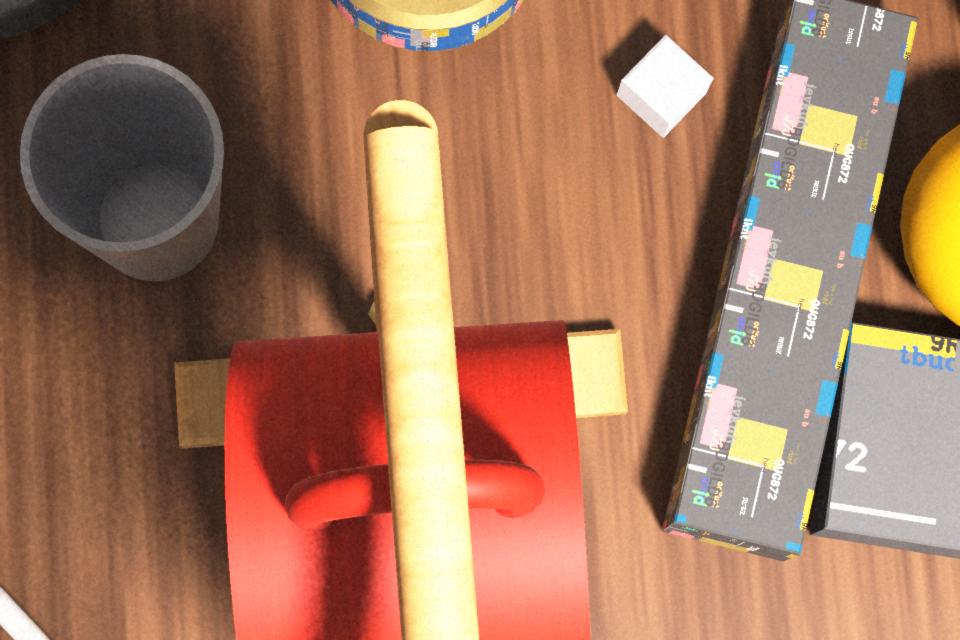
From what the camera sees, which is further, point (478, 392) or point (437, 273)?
point (478, 392)

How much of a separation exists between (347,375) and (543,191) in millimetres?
330

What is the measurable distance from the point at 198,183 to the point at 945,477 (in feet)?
0.939

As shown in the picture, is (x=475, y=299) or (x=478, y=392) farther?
(x=475, y=299)

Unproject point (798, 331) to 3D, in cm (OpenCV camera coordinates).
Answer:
(11.1, 0.4, 77.7)

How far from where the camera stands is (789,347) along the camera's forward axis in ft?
2.547

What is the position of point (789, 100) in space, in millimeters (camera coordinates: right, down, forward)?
(110, -78, 792)

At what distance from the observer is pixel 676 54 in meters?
0.807

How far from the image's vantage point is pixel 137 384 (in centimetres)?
80.3

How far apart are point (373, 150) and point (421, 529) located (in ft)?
0.251

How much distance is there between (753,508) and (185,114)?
235 millimetres

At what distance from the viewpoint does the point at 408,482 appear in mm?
433

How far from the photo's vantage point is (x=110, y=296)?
0.809m

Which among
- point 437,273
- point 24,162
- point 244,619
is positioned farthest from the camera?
point 24,162

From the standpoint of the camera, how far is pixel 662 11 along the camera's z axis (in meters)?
0.835

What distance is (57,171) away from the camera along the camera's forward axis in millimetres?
750

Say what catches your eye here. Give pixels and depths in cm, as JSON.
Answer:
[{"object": "block", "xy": [664, 86], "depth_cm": 80.5}, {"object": "cup", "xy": [127, 164], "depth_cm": 80.7}]

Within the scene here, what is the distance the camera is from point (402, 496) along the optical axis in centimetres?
43.3
